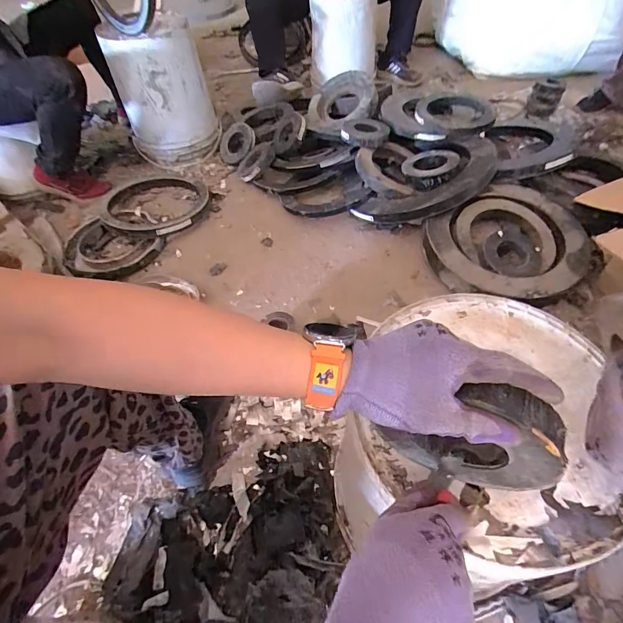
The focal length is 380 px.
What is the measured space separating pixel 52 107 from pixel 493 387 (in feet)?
3.903

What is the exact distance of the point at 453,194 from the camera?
100.9cm

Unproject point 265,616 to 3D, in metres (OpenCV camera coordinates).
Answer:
(-0.072, 0.473, 0.591)

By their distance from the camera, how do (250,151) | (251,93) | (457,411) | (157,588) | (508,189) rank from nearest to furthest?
1. (457,411)
2. (157,588)
3. (508,189)
4. (250,151)
5. (251,93)

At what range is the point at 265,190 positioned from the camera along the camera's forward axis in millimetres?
1229

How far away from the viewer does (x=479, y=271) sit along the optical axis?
928mm

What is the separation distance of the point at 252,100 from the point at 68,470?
142.8cm

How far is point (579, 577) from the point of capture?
0.604 m

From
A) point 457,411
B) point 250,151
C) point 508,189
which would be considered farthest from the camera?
point 250,151

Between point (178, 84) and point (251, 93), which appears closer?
point (178, 84)

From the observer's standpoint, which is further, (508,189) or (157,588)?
(508,189)

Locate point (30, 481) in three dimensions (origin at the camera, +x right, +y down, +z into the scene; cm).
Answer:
(-28.4, 17.2, 38.5)

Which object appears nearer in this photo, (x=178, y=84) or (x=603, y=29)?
(x=178, y=84)

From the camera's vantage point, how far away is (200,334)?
0.255 m

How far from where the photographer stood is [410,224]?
1111 mm

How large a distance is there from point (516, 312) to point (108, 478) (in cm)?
78.6

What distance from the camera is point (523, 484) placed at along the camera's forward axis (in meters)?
0.312

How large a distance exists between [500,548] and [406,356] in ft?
0.667

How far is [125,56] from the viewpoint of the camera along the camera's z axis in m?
1.091

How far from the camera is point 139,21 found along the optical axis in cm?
105.1

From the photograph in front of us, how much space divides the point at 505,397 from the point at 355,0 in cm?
153.9

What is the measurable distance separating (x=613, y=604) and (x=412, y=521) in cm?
60.7

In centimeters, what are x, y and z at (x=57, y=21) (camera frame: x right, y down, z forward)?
(-72.2, -82.4, 108.3)
